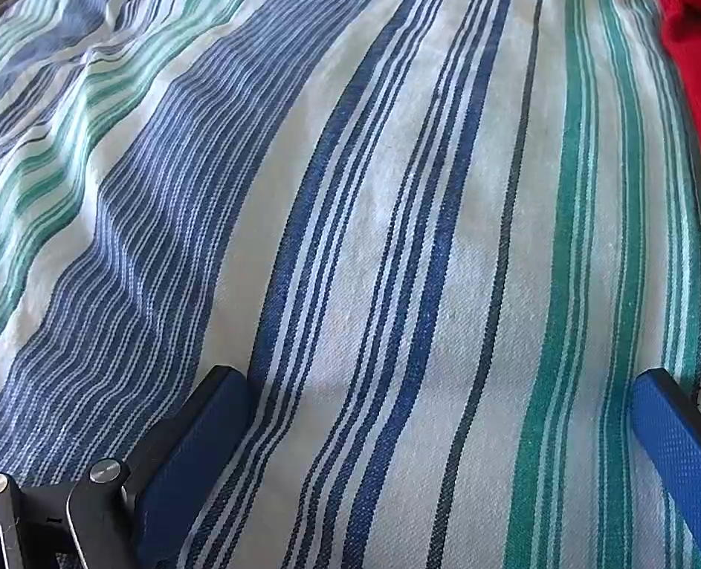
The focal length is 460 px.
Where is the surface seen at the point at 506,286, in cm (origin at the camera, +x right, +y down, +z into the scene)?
(3.4, 0.1, 9.5)

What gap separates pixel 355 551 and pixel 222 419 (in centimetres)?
3.6

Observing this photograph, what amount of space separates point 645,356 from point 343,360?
6.5cm

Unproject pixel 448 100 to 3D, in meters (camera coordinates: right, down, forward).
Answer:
(0.028, -0.055, 0.127)

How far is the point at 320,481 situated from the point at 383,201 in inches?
2.60

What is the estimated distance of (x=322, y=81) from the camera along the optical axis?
137mm

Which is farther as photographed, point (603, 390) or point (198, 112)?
point (198, 112)

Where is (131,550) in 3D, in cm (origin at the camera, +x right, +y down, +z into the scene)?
(-3.3, 3.8, 5.2)

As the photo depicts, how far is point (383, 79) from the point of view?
0.442ft

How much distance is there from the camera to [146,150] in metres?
0.131

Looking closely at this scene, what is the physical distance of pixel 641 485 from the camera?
0.071 metres

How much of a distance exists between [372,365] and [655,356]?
2.43 inches

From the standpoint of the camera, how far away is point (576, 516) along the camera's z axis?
0.070m

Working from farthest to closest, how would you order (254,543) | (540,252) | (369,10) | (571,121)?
(369,10), (571,121), (540,252), (254,543)

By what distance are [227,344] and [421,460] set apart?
1.86 inches

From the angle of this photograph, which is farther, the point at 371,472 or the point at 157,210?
the point at 157,210

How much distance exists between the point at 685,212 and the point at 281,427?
0.115 meters

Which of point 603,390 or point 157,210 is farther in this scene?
point 157,210

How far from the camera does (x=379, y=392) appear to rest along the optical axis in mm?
87

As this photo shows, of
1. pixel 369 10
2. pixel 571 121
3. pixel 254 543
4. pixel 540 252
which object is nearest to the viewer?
pixel 254 543

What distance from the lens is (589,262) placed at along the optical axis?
0.095 m

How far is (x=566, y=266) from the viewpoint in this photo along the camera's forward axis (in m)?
0.095

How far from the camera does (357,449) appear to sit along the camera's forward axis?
83mm
